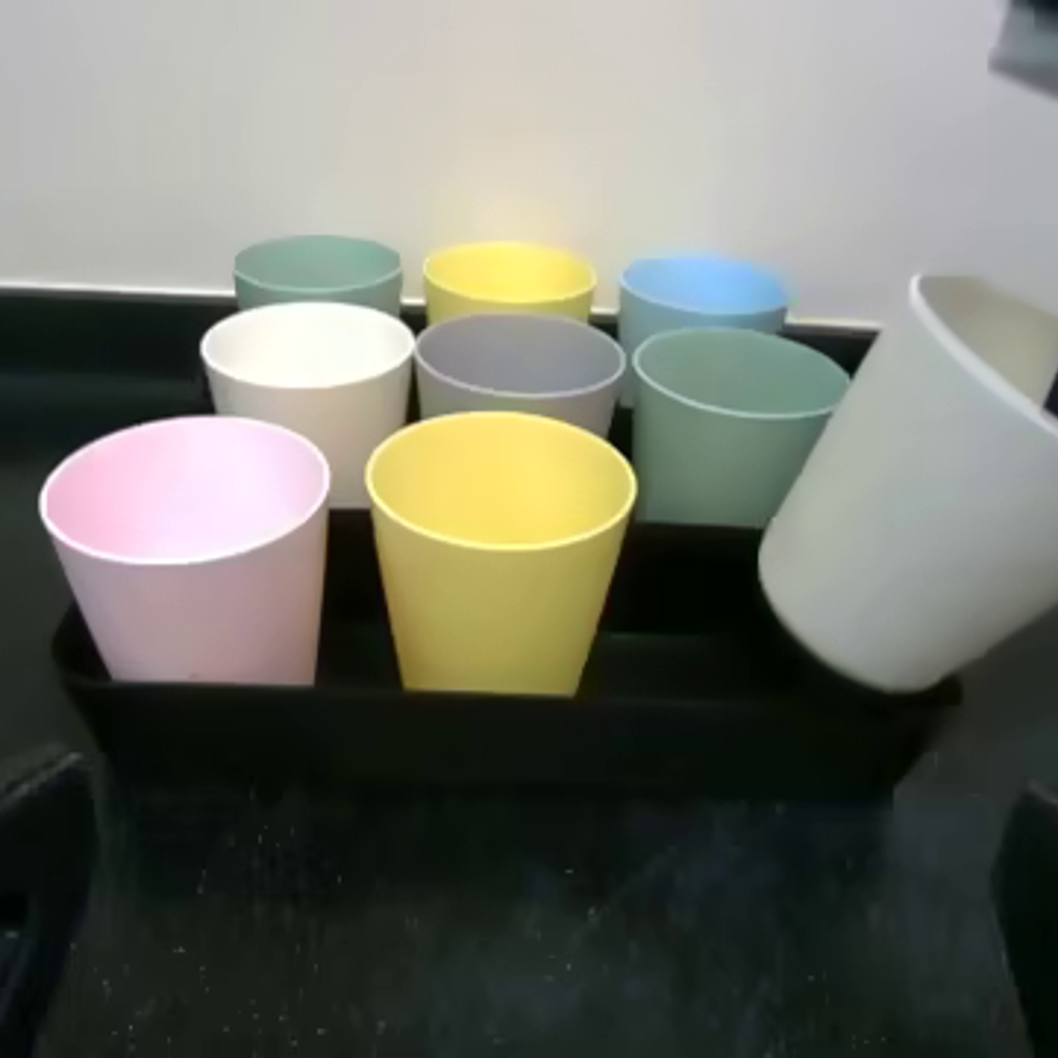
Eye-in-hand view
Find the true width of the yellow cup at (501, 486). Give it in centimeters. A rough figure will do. 6 centimeters
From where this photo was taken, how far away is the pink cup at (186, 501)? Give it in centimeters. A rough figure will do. 30 centimeters
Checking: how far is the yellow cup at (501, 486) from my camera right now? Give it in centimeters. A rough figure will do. 31 centimeters
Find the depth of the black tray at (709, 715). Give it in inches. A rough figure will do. 11 inches
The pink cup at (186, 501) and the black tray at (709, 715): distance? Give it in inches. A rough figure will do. 7 inches
